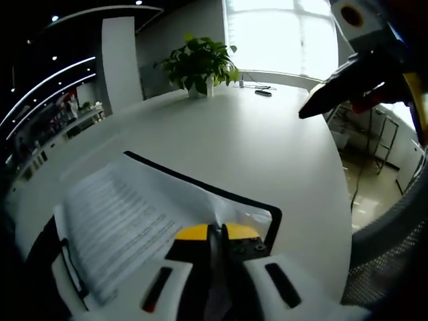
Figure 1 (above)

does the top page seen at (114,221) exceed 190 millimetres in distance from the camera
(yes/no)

no

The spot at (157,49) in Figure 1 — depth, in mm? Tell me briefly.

About 2251 millimetres from the camera.

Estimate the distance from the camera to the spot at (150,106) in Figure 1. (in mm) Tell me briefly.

About 666 millimetres.

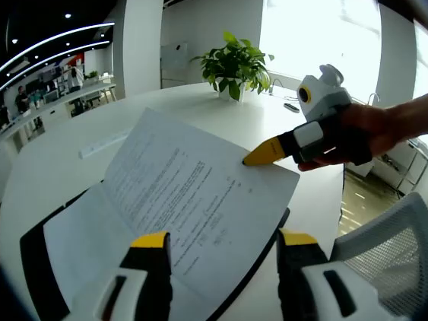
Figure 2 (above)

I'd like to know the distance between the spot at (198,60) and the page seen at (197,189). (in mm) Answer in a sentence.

I'd say 3132 millimetres.

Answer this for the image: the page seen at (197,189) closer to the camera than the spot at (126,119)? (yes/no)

yes

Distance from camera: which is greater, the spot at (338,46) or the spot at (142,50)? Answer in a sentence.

The farther one is the spot at (142,50).

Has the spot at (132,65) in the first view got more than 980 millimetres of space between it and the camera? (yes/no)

yes

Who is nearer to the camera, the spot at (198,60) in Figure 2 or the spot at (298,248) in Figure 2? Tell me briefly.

Going with the spot at (298,248) in Figure 2.

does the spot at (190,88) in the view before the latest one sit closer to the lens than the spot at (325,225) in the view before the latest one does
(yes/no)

no

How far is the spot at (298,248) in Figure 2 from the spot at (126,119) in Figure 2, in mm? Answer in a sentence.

That's roughly 677 millimetres.

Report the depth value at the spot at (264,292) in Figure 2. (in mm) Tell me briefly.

136 millimetres.

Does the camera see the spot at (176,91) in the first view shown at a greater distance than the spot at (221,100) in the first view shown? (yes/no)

yes

